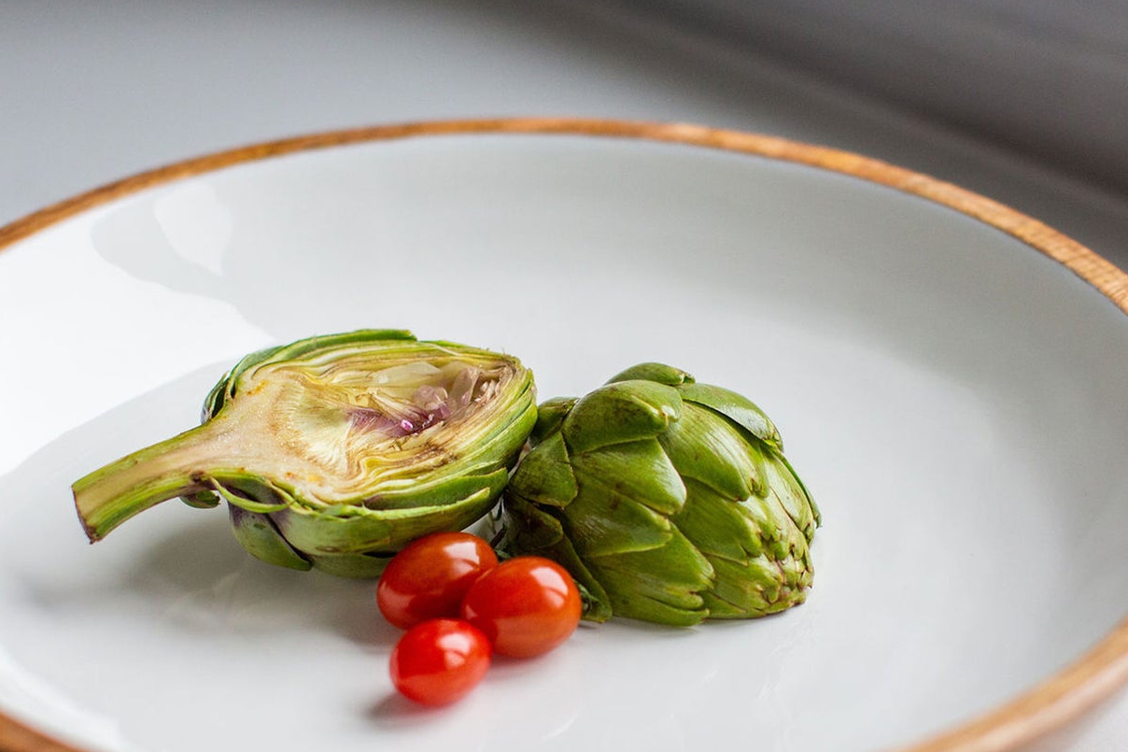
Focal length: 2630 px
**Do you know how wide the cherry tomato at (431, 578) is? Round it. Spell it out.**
two centimetres

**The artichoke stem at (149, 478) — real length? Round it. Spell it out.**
four centimetres

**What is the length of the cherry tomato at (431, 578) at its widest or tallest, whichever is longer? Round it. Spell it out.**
three centimetres

